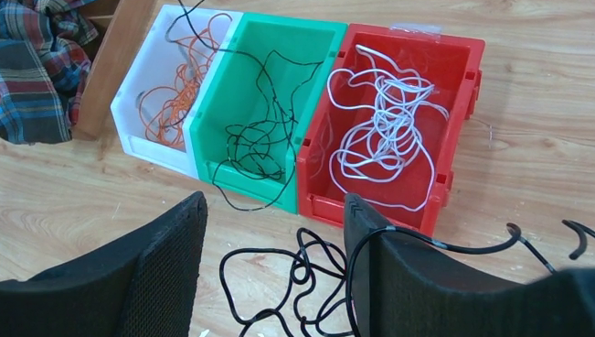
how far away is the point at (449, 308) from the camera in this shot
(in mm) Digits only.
53

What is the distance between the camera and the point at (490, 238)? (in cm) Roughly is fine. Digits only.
34

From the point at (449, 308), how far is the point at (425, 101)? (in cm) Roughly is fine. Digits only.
34

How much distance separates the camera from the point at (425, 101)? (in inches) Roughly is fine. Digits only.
15

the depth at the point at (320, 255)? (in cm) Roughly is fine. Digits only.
39

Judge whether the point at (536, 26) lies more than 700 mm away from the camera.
no

